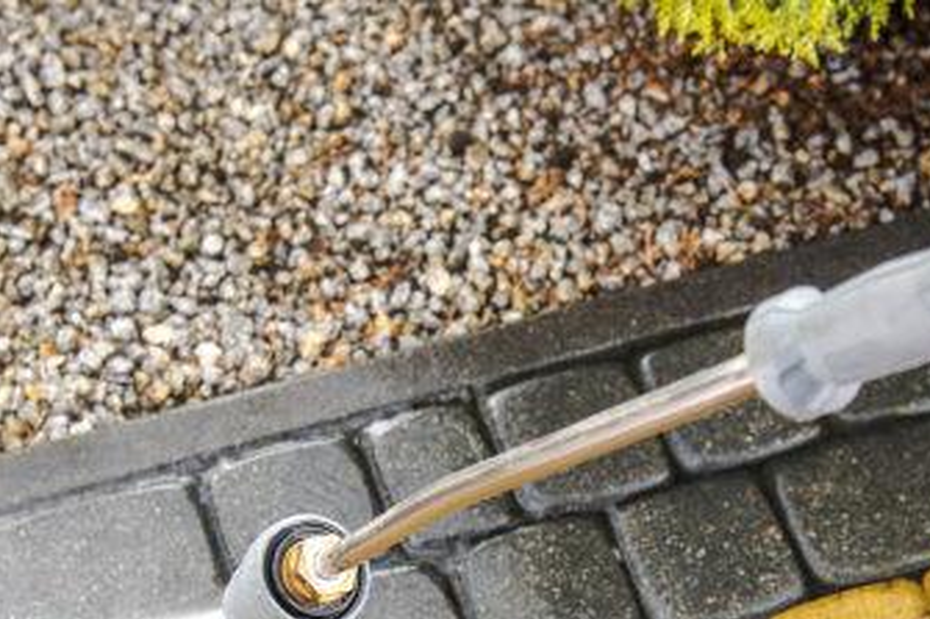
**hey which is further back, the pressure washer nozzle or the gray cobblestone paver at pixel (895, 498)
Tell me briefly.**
The gray cobblestone paver, I'd say.

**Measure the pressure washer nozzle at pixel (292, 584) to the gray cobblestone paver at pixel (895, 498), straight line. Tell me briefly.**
I'd say 43.4 centimeters.

